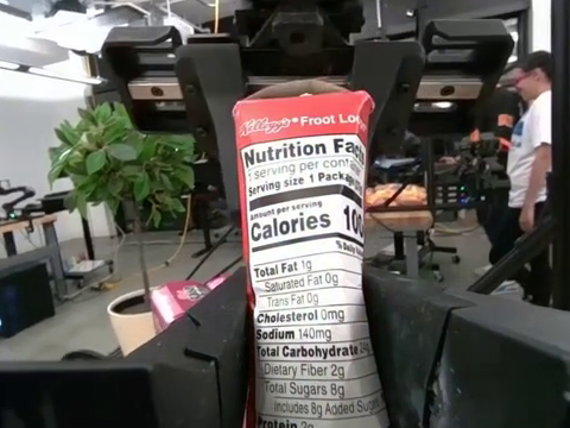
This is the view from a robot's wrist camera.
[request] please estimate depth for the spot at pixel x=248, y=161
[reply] 9.1 cm
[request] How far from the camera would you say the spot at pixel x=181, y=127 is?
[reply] 22.4 cm
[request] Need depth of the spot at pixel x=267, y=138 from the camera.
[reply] 9.1 cm
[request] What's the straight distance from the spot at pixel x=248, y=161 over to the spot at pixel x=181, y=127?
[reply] 14.8 cm
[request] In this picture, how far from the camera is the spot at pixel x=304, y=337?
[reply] 8.1 cm
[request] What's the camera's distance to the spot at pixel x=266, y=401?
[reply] 8.0 cm
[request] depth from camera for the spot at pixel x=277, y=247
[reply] 8.7 cm
